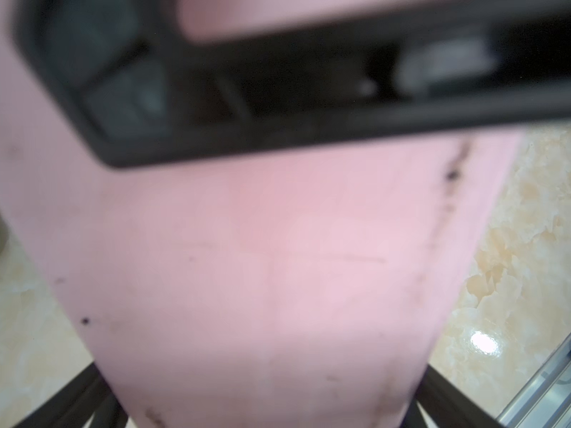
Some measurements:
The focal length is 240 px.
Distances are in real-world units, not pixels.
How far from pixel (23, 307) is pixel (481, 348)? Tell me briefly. distance from pixel (481, 348) to pixel (23, 307) is roughly 451 mm
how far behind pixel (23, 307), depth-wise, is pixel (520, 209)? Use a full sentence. The distance from the camera to pixel (520, 209) exceeds that to pixel (23, 307) by 144 mm.
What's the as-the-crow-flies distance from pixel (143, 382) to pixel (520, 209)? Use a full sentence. The direct distance between pixel (143, 382) and pixel (520, 209) works out to 419 mm.
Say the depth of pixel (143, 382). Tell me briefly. From the lens, pixel (143, 382) is about 63 mm away.
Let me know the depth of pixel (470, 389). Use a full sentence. Relative to the camera, pixel (470, 389) sits at a depth of 280 mm.
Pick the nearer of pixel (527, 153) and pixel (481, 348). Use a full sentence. Comparing how far pixel (527, 153) and pixel (481, 348) are from the camera, the nearer is pixel (481, 348).
